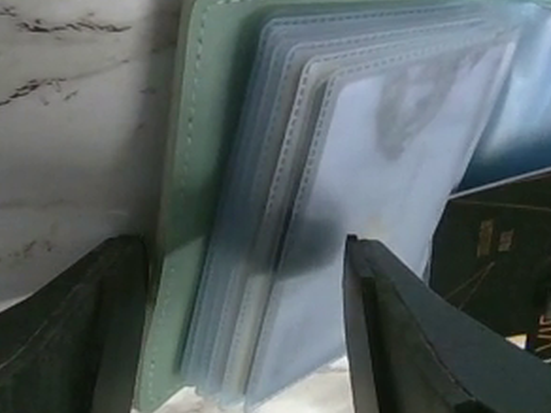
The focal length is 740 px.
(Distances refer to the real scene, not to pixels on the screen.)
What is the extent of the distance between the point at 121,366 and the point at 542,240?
0.127 meters

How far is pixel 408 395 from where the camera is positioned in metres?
0.086

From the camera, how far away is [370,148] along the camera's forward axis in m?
0.142

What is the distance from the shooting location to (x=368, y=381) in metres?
0.116

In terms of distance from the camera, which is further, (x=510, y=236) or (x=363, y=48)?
(x=510, y=236)

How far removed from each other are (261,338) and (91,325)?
6.0 cm

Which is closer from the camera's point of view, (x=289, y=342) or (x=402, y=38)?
(x=402, y=38)

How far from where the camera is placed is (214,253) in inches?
6.01

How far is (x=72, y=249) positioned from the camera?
0.477ft

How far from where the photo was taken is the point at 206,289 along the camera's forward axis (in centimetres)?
15.7

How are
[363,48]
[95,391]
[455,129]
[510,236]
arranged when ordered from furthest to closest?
[510,236] > [455,129] > [363,48] > [95,391]

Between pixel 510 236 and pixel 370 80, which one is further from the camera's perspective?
pixel 510 236

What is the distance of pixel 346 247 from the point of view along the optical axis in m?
0.151

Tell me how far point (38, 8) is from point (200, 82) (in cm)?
3.0

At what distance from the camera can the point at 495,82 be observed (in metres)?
0.158

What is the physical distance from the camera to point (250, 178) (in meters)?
0.138

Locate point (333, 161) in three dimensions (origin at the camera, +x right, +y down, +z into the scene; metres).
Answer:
(0.011, -0.008, 0.137)

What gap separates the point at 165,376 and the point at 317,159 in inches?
2.76

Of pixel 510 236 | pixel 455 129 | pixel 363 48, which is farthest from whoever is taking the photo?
pixel 510 236

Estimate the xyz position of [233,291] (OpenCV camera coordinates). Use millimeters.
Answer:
(-9, 17, 152)

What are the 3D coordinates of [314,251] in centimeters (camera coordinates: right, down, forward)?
(0.8, 0.9, 15.2)

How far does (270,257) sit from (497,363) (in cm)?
6.9
